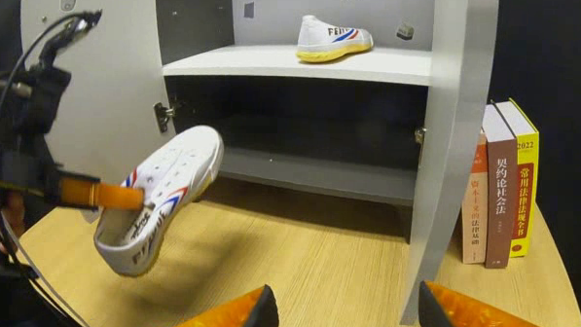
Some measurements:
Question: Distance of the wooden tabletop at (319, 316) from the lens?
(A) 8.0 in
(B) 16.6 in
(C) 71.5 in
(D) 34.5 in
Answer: B

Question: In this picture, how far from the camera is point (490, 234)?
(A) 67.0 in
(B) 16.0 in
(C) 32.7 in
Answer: B

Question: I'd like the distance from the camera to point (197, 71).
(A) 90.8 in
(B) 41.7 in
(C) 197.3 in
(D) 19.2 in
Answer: D

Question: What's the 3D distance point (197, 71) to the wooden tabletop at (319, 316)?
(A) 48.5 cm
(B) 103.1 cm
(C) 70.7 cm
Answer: A

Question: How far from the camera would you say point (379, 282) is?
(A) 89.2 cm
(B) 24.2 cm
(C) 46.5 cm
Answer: C

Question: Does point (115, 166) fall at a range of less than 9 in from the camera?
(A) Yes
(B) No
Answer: B

